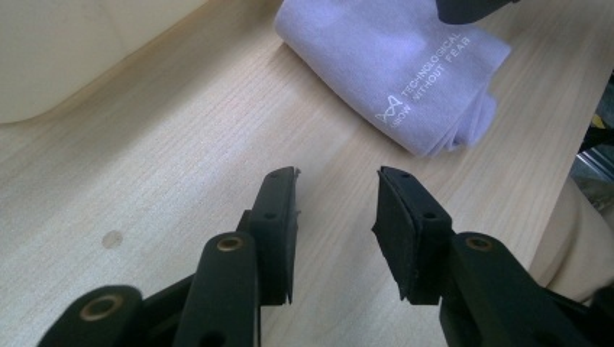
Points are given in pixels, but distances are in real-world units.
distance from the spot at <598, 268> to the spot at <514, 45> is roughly 19 centimetres
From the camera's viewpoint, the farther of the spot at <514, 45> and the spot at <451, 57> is the spot at <514, 45>.
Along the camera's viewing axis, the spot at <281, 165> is 13 centimetres out.
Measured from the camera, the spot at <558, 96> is 19 centimetres away.
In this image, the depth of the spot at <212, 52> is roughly 14 centimetres.
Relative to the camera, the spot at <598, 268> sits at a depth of 24 centimetres.
